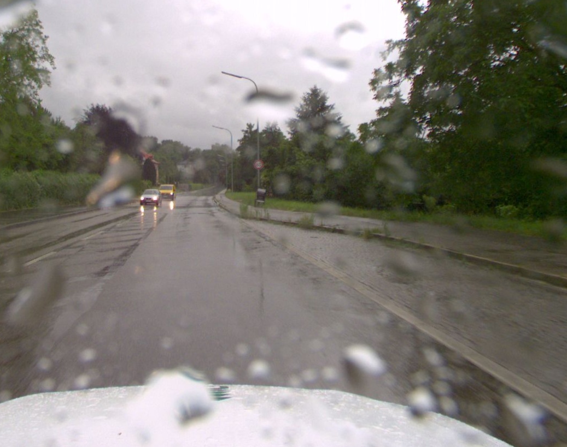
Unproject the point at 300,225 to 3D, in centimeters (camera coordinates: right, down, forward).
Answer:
(39, 2, 2075)

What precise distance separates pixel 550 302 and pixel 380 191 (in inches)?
938

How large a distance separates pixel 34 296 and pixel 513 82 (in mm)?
15526

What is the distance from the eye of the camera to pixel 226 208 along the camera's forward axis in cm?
3404

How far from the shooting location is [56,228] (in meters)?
17.5

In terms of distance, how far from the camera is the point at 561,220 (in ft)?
56.9

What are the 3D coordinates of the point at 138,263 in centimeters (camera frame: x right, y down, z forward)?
(-284, 76, 988)

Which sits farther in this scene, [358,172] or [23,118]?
[23,118]

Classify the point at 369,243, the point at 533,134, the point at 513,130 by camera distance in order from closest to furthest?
1. the point at 369,243
2. the point at 533,134
3. the point at 513,130

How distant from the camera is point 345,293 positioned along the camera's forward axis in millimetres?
7588

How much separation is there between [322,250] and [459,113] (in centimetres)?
971

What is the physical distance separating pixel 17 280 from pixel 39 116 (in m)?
43.6

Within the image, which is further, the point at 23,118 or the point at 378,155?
the point at 23,118

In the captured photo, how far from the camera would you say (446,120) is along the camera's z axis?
19759 millimetres

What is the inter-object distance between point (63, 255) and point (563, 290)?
29.2 ft

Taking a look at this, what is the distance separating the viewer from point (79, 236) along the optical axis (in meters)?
14.8

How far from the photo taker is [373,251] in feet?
42.1

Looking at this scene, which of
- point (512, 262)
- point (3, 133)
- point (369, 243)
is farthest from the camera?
point (3, 133)

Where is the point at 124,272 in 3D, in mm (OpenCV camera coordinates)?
(-2795, 827, 8828)

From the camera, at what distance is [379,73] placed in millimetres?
23733

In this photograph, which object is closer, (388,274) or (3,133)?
(388,274)

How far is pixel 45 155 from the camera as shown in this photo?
126 ft

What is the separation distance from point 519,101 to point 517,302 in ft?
36.8
